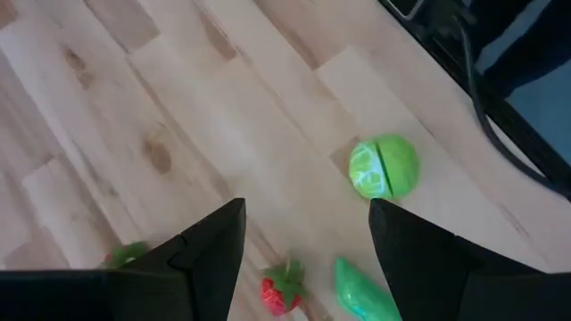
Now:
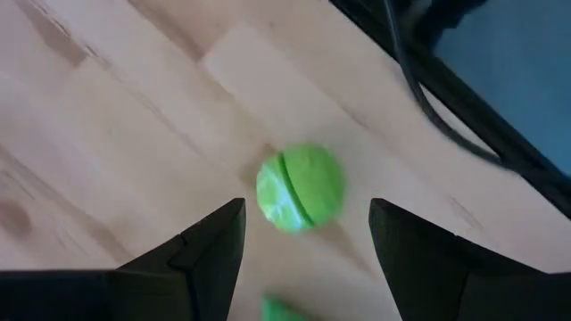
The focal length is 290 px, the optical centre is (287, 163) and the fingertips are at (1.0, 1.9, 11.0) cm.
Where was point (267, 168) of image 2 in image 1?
[364, 145]
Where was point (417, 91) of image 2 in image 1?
[484, 119]
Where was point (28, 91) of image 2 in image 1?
[191, 73]
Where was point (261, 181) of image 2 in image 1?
[357, 154]
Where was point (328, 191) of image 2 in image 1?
[410, 171]
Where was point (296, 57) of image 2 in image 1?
[388, 78]
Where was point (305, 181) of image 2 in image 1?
[394, 158]
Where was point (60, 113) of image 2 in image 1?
[209, 91]
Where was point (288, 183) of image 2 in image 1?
[380, 157]
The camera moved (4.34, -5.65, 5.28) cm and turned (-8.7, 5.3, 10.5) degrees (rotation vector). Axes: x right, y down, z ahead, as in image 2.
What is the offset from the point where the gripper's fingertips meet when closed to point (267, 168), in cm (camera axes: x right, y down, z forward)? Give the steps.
In image 1: (364, 145)
Lens distortion: small
Corrected for the turn = (364, 145) rotated by (8.7, -5.3, -10.5) degrees = (329, 90)
Shift in y = 90 - 168 = -78 px
Pixels from centre = 90 - 163 = -73 px
Depth = (focal length * move down - pixels from centre * move ahead) / shift = (290 * (-5.65) - (-73) * 5.28) / (-78) = (-1638.5 - (-385.44)) / (-78) = -1253.06 / (-78) = 16.1 cm
Right of the camera = (x - centre x) * depth / focal length = (267 - 287) * 16.1 / 290 = -1.1 cm
Down from the camera = (y - centre y) * depth / focal length = (168 - 163) * 16.1 / 290 = 0.3 cm
From the fingertips = (right, down, depth) - fingertips = (-1.1, 0.3, 16.1) - (1.0, 1.9, 11.0) = (-2.1, -1.6, 5.1) cm
Between the fingers? no
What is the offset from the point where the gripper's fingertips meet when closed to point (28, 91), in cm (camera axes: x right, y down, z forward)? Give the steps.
In image 1: (191, 73)
Lens distortion: small
Corrected for the turn = (191, 73) rotated by (8.7, -5.3, -10.5) degrees = (133, 41)
Shift in x = 133 - 28 = 105 px
Pixels from centre = 133 - 287 = -154 px
Depth = (focal length * move right - pixels from centre * move ahead) / shift = (290 * 4.34 - (-154) * 5.28) / 105 = (1258.6 - (-813.12)) / 105 = 2071.72 / 105 = 19.7 cm
Right of the camera ~ -17.9 cm
Down from the camera ~ -5.0 cm
From the fingertips = (right, down, depth) - fingertips = (-17.9, -5.0, 19.7) - (1.0, 1.9, 11.0) = (-18.9, -6.9, 8.7) cm
Between the fingers? no
